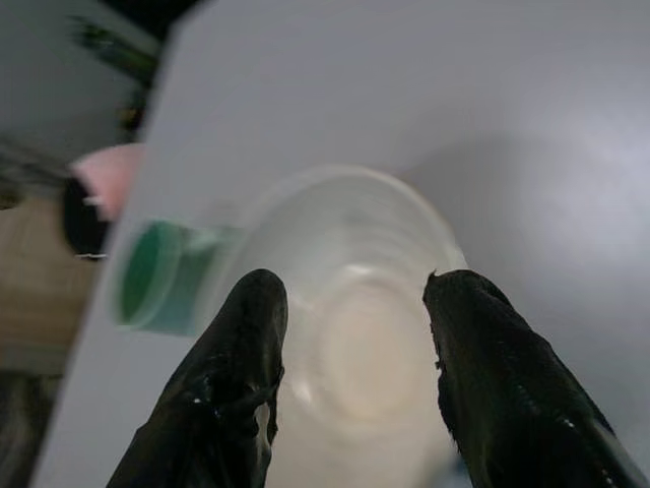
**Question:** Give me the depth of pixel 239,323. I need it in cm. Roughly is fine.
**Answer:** 8cm.

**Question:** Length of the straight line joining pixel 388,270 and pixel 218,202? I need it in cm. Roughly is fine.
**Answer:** 23cm.

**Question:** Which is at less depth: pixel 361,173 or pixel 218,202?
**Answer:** Pixel 361,173.

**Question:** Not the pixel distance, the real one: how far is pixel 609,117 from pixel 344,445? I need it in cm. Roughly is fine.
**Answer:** 20cm.

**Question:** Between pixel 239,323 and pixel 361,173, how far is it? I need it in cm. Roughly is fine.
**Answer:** 13cm.

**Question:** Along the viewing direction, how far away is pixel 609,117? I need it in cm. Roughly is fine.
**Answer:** 19cm.

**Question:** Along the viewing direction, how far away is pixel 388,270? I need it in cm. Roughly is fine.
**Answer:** 21cm.

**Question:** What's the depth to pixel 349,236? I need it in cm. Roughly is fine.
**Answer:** 22cm.

